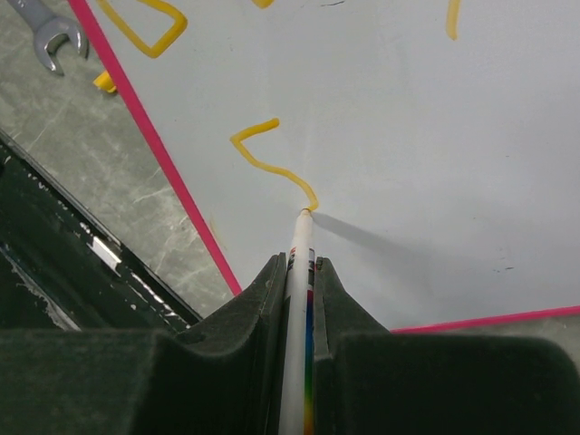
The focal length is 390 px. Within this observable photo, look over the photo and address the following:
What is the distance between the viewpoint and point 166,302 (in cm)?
30.2

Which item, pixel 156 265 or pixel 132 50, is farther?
pixel 156 265

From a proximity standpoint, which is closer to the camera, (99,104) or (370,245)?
(370,245)

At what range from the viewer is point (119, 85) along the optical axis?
0.155m

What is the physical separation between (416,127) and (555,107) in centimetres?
5.4

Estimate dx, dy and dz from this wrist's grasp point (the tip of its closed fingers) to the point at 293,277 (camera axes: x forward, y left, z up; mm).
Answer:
(-23, 4, -1)

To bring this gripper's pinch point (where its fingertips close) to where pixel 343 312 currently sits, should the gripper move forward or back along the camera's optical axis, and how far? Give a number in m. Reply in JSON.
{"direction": "back", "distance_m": 0.062}

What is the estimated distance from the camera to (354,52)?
5.49 inches

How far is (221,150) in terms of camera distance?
0.170 metres

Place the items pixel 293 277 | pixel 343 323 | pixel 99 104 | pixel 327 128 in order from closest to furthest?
pixel 343 323 → pixel 293 277 → pixel 327 128 → pixel 99 104

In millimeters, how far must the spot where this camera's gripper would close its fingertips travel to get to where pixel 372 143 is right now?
58

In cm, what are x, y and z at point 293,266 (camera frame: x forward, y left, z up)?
(13.2, -0.1, -1.7)

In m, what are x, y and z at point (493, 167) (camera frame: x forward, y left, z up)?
(0.163, -0.088, 0.022)

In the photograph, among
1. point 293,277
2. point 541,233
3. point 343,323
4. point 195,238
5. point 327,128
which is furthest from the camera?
point 195,238

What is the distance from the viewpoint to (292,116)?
0.158 meters

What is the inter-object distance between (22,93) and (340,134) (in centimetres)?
31.1

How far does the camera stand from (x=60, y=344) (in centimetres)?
3.5

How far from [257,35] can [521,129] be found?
0.109 m

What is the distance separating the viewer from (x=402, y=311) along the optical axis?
0.228 m

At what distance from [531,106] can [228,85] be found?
4.62 inches

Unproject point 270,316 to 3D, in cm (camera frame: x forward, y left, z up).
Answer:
(9.0, 0.4, -2.3)

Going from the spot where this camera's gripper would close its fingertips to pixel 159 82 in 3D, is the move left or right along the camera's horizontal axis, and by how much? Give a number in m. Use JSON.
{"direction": "left", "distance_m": 0.055}

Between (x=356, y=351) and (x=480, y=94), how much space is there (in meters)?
0.143

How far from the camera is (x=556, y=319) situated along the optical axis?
23.9 centimetres

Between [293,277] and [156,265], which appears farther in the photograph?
[156,265]

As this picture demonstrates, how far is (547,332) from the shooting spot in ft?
0.788

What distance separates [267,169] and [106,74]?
0.693 ft
